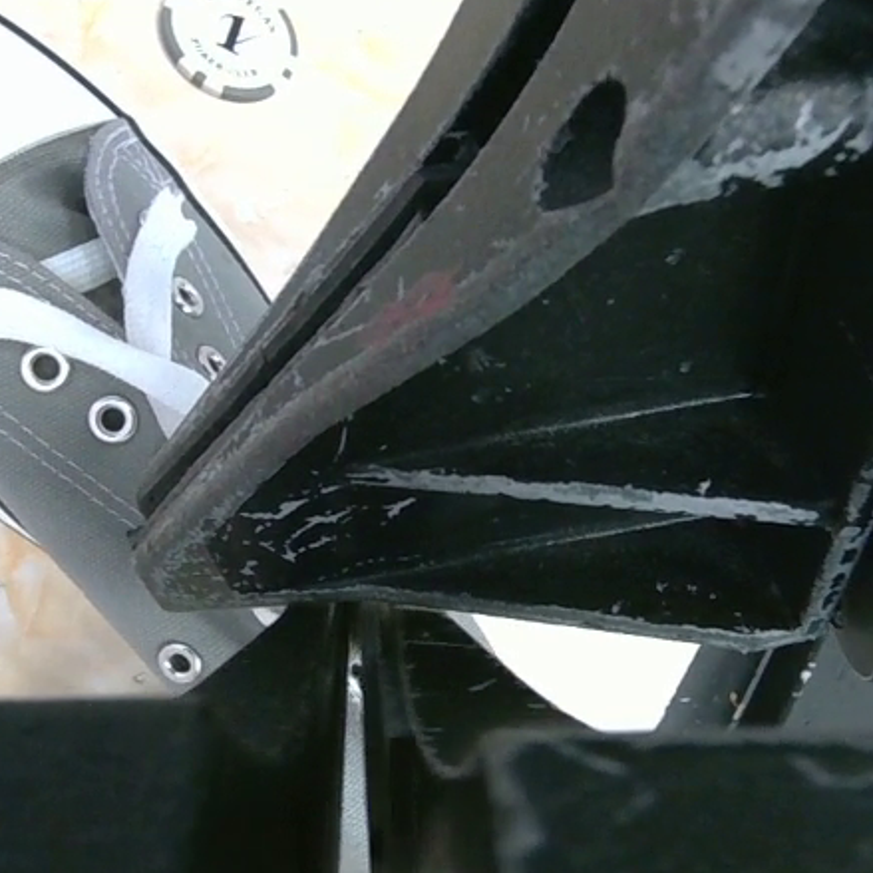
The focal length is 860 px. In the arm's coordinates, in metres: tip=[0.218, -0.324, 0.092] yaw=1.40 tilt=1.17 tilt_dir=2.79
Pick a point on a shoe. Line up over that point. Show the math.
Shoe: at (14, 291)
Spot straight below the gripper: (366, 563)
Gap right in the image ~ -0.062 m
Gap up in the image ~ 0.051 m
Image right, in the arm's axes = (cos(yaw), sin(yaw)) = (cos(1.40), sin(1.40)) = (0.170, 0.985)
Image up, in the arm's axes = (-sin(yaw), cos(yaw)) = (-0.985, 0.170)
Move = gap right * image right + gap up * image up = -0.062 * (0.170, 0.985) + 0.051 * (-0.985, 0.170) = (-0.061, -0.052) m
Target = tip + move = (0.218, -0.324) + (-0.061, -0.052) = (0.157, -0.376) m
Distance to move = sqrt((-0.061)**2 + (-0.052)**2) = 0.080 m
Lined up already (within 0.02 m)? 0.080 >= 0.02, so no
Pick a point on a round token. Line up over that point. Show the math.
Round token: at (225, 28)
Spot straight below the gripper: (366, 563)
Gap right in the image ~ -0.015 m
Gap up in the image ~ 0.160 m
Image right, in the arm's axes = (cos(yaw), sin(yaw)) = (cos(1.40), sin(1.40)) = (0.170, 0.985)
Image up, in the arm's axes = (-sin(yaw), cos(yaw)) = (-0.985, 0.170)
Move = gap right * image right + gap up * image up = -0.015 * (0.170, 0.985) + 0.160 * (-0.985, 0.170) = (-0.160, 0.012) m
Target = tip + move = (0.218, -0.324) + (-0.160, 0.012) = (0.058, -0.312) m
Distance to move = sqrt((-0.160)**2 + 0.012**2) = 0.160 m
Lined up already (within 0.02 m)? 0.160 >= 0.02, so no
